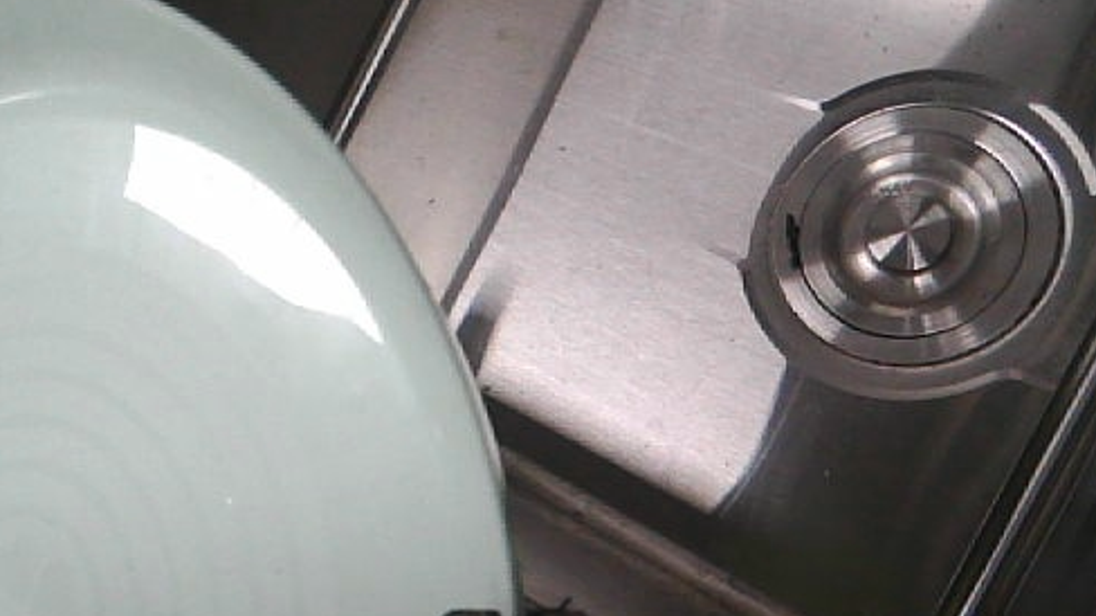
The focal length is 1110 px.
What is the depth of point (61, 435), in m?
0.17
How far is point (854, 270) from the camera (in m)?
0.46
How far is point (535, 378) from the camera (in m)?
0.51
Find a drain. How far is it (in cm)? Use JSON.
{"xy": [919, 223], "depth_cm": 45.5}
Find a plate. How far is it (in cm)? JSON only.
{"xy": [151, 500], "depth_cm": 16.3}
